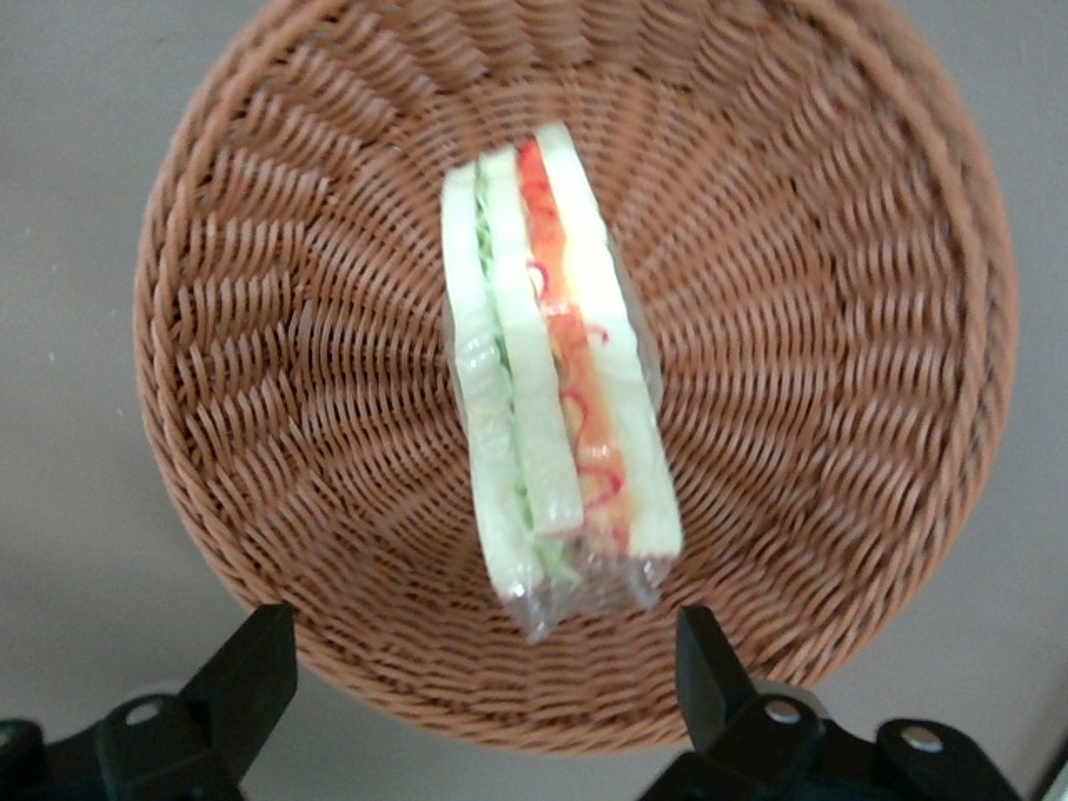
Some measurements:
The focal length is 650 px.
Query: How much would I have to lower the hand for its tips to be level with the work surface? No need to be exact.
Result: 0.12 meters
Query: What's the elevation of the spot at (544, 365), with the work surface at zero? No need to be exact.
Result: 0.10 meters
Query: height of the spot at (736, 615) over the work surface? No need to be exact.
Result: 0.03 meters
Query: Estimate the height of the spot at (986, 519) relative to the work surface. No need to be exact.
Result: 0.00 meters
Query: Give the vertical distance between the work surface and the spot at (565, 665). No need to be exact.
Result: 0.03 meters
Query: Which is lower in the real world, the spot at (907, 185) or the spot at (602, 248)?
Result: the spot at (907, 185)
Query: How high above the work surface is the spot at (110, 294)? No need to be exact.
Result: 0.00 meters
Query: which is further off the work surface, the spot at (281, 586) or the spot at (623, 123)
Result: the spot at (281, 586)
